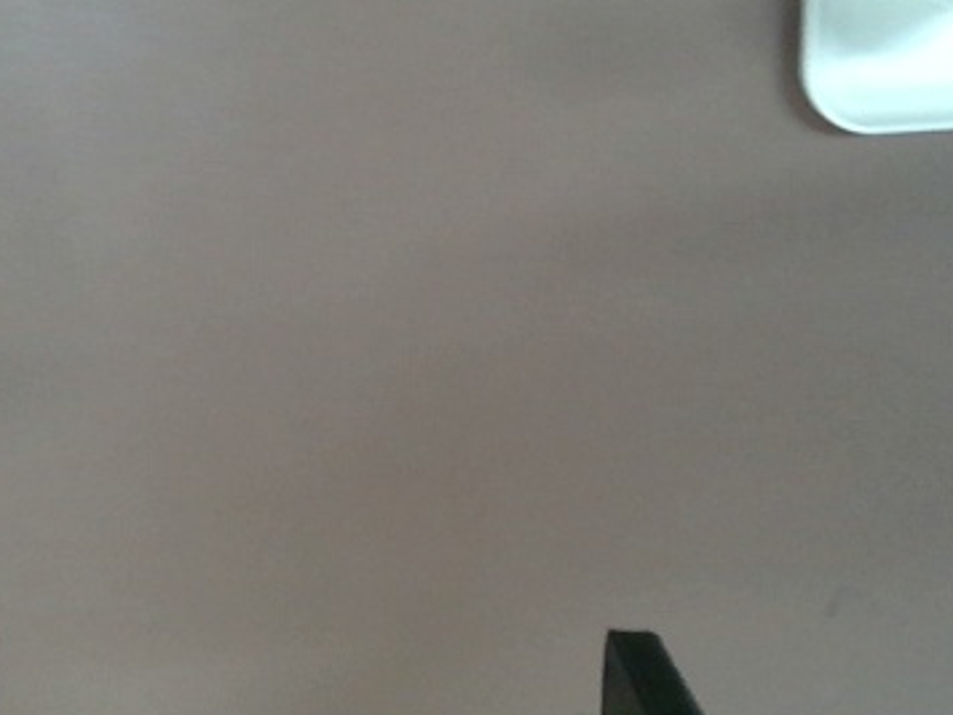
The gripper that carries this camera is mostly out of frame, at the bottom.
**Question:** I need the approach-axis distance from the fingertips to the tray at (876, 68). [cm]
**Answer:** about 33.7 cm

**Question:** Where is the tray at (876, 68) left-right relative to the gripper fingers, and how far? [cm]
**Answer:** 25.3 cm to the right

